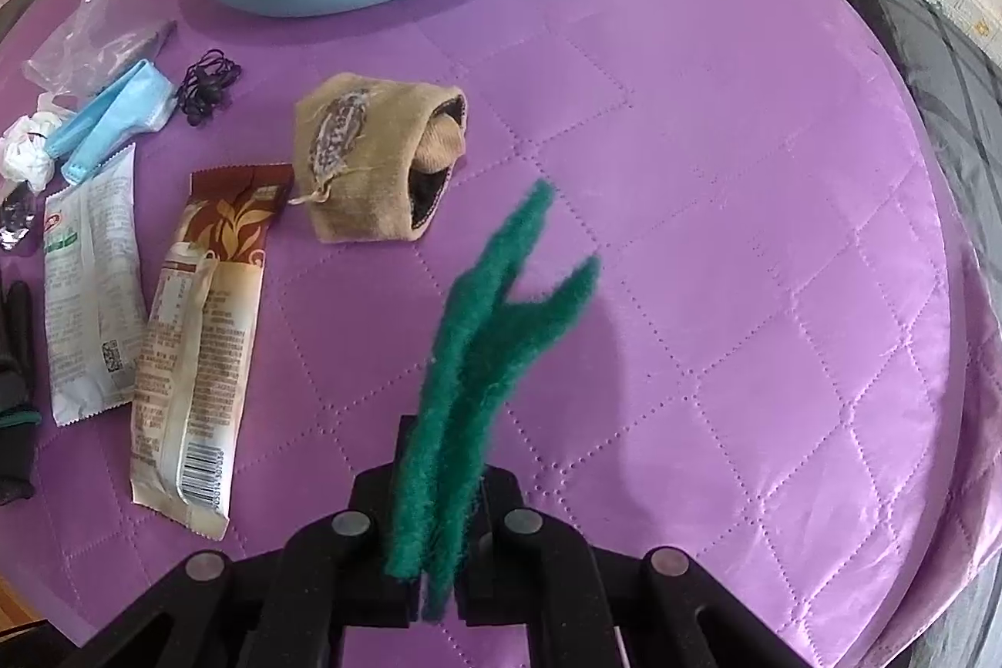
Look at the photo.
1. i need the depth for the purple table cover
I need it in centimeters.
14.8
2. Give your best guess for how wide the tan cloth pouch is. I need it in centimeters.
6.3
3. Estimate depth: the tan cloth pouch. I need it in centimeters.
15.9
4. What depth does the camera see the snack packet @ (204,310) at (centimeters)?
17.7
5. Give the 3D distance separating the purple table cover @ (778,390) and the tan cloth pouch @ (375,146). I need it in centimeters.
18.0
